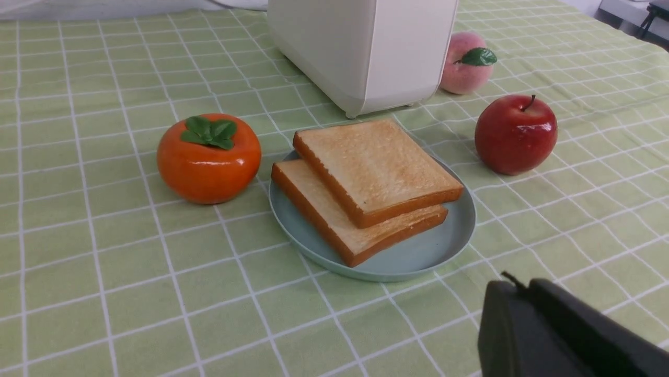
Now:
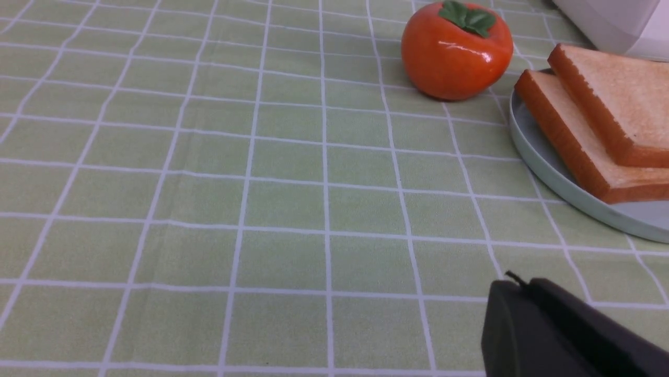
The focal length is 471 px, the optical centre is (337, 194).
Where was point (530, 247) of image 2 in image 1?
[306, 327]
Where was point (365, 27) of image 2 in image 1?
[127, 144]
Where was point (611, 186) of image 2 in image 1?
[355, 253]
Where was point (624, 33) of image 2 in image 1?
[353, 98]
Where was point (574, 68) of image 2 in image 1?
[311, 153]
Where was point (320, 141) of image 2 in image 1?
[97, 292]
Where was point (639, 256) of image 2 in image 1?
[392, 298]
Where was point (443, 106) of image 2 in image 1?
[215, 208]
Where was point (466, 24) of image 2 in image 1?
[211, 137]
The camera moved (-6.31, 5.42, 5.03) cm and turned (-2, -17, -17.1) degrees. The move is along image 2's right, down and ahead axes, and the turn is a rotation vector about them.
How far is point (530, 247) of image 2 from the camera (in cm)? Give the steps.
Same point in image 1: (306, 327)
Lens distortion: small
Corrected for the turn = (306, 327) rotated by (2, 17, 17.1) degrees = (409, 317)
Disparity in x = 409 - 530 = -121 px
Pixels from centre = 409 - 337 = 72 px
Depth = (focal length * move right - pixels from centre * move ahead) / disparity = (471 * (-6.31) - 72 * 5.03) / (-121) = (-2972.01 - 362.16) / (-121) = -3334.17 / (-121) = 27.6 cm
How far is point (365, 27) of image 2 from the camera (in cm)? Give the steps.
Same point in image 1: (127, 144)
Lens distortion: small
Corrected for the turn = (127, 144) rotated by (2, 17, 17.1) degrees = (300, 96)
Disparity in y = 96 - 27 = 69 px
Pixels from centre = 96 - 194 = -98 px
Depth = (focal length * move down - pixels from centre * move ahead) / disparity = (471 * 5.42 - (-98) * 5.03) / 69 = (2552.82 - (-492.94)) / 69 = 3045.76 / 69 = 44.1 cm
